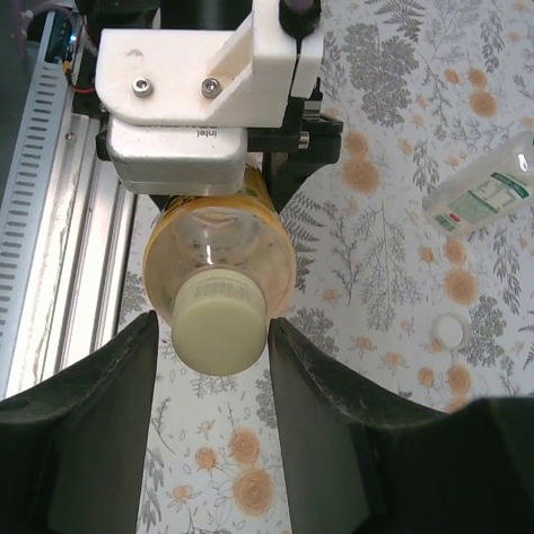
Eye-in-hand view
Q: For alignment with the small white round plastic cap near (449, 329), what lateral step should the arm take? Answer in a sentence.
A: Taken left-right from the claw, the small white round plastic cap near (449, 329) is located 25.7 cm right.
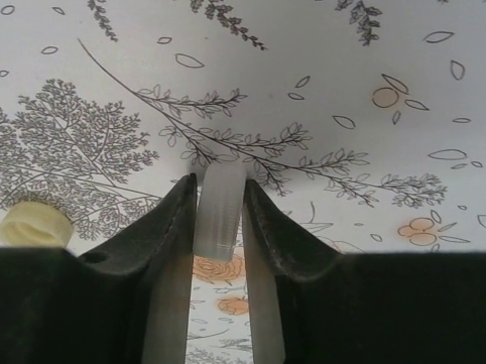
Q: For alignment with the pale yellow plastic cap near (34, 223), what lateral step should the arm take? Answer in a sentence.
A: Taken left-right from the claw, the pale yellow plastic cap near (34, 223) is located 8.0 cm left.
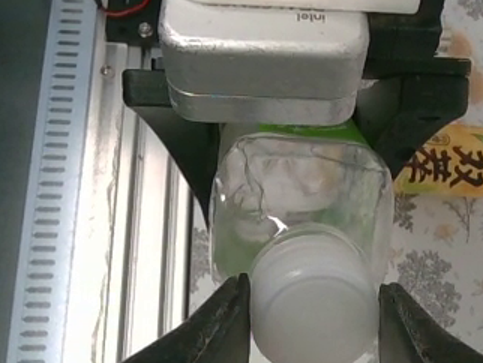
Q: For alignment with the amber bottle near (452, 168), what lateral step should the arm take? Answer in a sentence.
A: Taken left-right from the claw, the amber bottle near (452, 168) is located 10.7 cm right.
